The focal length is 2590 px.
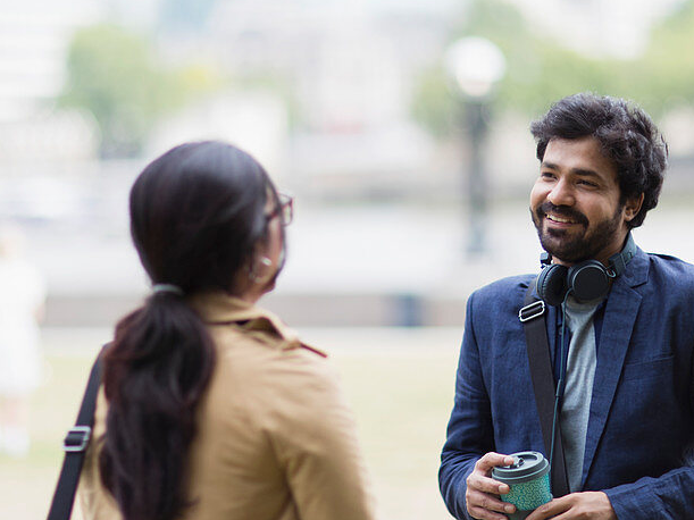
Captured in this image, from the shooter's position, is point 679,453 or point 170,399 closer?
point 170,399

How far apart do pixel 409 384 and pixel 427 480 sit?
7229mm

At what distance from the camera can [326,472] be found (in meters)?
3.10

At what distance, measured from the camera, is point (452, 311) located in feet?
95.3

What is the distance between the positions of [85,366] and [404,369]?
409cm

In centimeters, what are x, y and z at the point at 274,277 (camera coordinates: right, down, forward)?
(-9, 2, 335)

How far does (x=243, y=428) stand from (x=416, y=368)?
68.2 ft

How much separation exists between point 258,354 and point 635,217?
107 centimetres

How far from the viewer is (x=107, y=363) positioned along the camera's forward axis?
3.24m

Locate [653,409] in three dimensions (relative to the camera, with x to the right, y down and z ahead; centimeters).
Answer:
(44, 21, 374)

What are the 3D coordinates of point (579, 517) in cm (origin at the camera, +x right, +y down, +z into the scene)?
(32, 36, 360)

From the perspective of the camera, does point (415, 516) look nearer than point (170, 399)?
No

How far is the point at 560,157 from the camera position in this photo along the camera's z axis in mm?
3923

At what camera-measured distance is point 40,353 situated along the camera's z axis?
29.1 m

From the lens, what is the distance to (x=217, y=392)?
3.12m

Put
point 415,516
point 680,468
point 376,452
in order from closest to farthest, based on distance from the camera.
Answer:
point 680,468 → point 415,516 → point 376,452

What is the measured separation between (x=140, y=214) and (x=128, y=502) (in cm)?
37

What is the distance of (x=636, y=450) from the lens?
12.3ft

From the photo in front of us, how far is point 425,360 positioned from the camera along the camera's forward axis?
81.5ft

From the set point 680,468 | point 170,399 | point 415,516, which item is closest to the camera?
point 170,399

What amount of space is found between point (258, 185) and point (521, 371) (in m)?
0.81

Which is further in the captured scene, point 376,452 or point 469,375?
point 376,452

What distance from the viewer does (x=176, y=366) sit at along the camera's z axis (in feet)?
10.2
